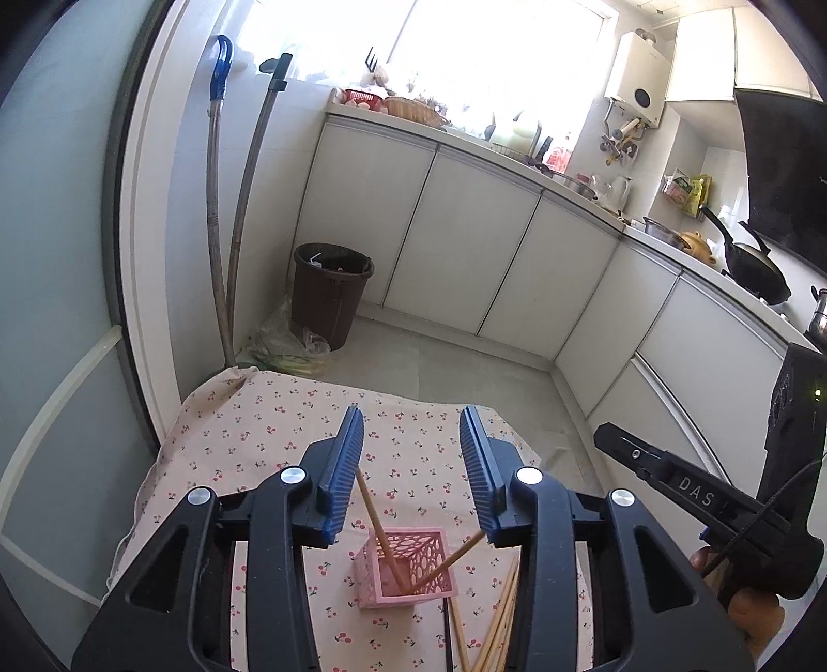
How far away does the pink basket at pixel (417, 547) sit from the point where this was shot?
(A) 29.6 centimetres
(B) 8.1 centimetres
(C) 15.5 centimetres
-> A
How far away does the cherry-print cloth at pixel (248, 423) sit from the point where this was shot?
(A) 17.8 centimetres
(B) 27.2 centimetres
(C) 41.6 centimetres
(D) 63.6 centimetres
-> C
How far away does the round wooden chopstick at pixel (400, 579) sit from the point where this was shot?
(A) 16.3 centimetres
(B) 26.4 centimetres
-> B
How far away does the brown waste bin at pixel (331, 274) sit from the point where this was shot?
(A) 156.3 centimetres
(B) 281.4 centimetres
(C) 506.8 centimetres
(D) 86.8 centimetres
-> D
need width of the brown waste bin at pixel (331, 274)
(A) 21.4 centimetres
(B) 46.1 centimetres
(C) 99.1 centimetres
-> A
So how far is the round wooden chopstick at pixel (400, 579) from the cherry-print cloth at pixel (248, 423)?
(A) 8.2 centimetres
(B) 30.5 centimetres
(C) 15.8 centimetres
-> B
